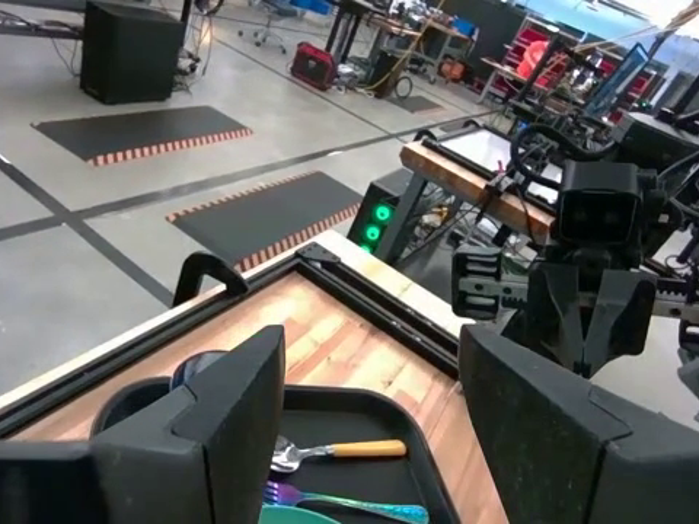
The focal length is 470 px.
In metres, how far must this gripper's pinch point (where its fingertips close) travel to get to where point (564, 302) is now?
0.230

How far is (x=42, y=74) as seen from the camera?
3148 mm

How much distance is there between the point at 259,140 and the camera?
3569 millimetres

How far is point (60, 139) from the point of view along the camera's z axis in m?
2.576

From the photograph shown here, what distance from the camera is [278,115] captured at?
4.173 metres

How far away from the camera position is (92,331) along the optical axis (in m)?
1.591

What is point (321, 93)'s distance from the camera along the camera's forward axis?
17.164 feet

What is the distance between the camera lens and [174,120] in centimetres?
333.8

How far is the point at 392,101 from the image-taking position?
5.823 meters

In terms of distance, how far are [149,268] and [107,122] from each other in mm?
1480

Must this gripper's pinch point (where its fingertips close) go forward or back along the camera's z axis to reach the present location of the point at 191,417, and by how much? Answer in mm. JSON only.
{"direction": "back", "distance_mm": 47}

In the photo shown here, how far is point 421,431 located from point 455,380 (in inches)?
6.43

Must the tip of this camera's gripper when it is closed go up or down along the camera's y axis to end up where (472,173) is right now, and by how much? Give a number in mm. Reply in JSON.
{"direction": "up", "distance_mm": 364}

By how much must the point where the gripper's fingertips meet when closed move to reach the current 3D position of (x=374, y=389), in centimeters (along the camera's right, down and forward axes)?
(2.7, 15.3, 52.9)

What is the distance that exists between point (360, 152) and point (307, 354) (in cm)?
365.9

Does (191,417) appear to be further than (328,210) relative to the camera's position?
No

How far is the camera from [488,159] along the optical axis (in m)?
2.062

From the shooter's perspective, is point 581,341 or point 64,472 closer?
point 64,472

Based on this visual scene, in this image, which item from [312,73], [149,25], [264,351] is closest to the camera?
[264,351]

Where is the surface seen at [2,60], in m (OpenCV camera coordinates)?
(-2.367, -1.374, 3.107)

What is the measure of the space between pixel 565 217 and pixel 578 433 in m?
0.283

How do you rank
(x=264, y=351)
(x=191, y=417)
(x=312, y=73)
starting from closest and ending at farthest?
(x=191, y=417), (x=264, y=351), (x=312, y=73)

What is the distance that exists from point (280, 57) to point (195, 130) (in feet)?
9.853

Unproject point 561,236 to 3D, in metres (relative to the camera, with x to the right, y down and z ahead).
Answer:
(0.141, -0.017, 0.317)

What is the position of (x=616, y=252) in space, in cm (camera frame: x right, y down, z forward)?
(17.2, -0.6, 30.7)

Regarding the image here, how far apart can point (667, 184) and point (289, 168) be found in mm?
3172

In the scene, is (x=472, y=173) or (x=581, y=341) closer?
(x=581, y=341)
